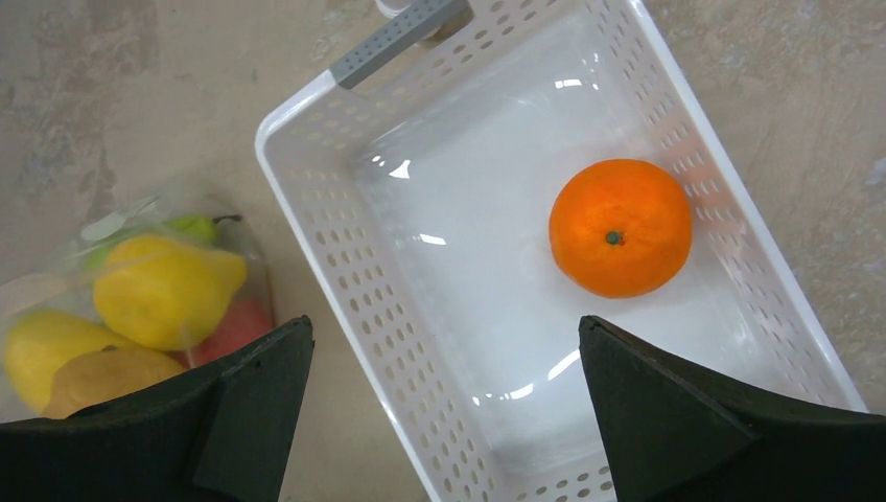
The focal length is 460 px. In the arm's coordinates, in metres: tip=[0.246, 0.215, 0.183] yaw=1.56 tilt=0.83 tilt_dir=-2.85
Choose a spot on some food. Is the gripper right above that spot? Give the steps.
Food: at (620, 225)
Where the gripper would land: (526, 289)
Error right in the image ≈ 0.058 m
Error up in the image ≈ 0.039 m
Image right, in the arm's axes = (cos(yaw), sin(yaw)) = (cos(1.56), sin(1.56)) = (0.011, 1.000)
Image up, in the arm's axes = (-sin(yaw), cos(yaw)) = (-1.000, 0.011)
Move = error right × image right + error up × image up = 0.058 × (0.011, 1.000) + 0.039 × (-1.000, 0.011) = (-0.038, 0.058) m
Goal = tip + move = (0.246, 0.215) + (-0.038, 0.058) = (0.208, 0.273) m
Length of the move = √((-0.038)² + 0.058²) = 0.069 m
Lined up (within 0.02 m)? 0.069 ≥ 0.02, so no
